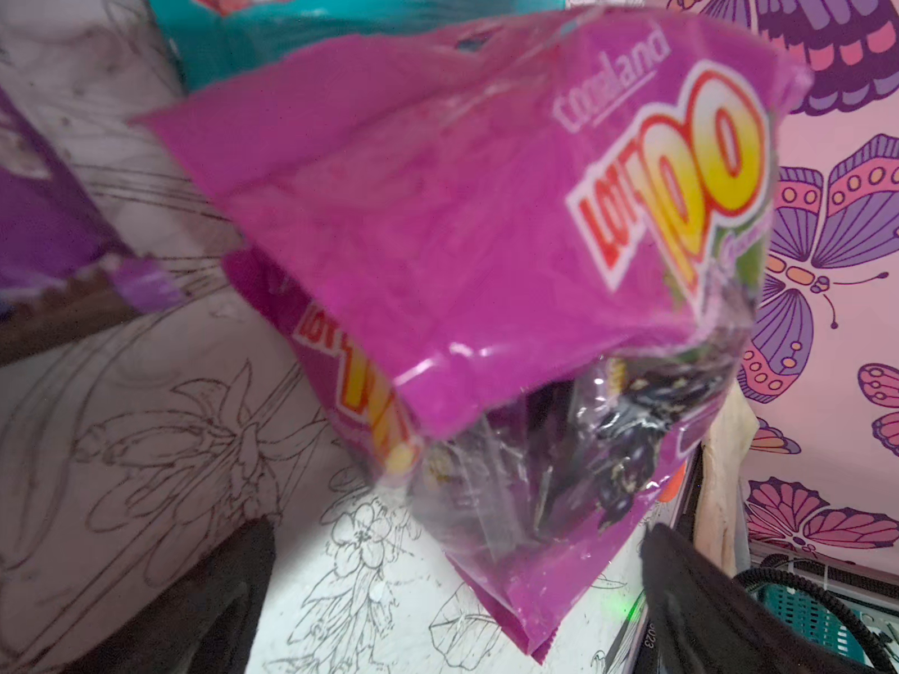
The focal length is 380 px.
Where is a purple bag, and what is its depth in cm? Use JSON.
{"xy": [495, 190], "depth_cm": 4.8}
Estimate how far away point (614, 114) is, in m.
0.064
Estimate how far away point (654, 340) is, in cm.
6.3
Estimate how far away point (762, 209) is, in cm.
8.6
